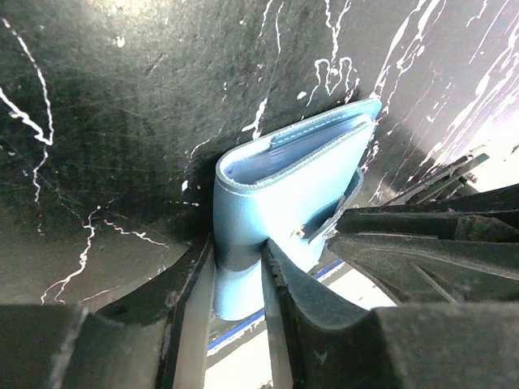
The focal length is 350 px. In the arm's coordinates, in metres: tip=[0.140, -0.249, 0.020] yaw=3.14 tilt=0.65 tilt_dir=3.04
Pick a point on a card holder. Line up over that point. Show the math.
Card holder: at (289, 174)
Where the gripper would land: (235, 239)
Offset right in the picture: about 0.015 m
Offset up in the picture: about 0.041 m
Picture right, in the arm's axes = (cos(yaw), sin(yaw)) = (cos(3.14), sin(3.14)) = (-1.000, 0.002)
Picture up, in the arm's axes = (-sin(yaw), cos(yaw)) = (-0.002, -1.000)
Move = offset right * picture right + offset up * picture up = 0.015 * (-1.000, 0.002) + 0.041 * (-0.002, -1.000) = (-0.015, -0.041) m
Goal = tip + move = (0.140, -0.249) + (-0.015, -0.041) = (0.125, -0.290) m
Distance to move = sqrt((-0.015)^2 + (-0.041)^2) = 0.044 m
Lined up already (within 0.02 m)? 0.044 >= 0.02, so no
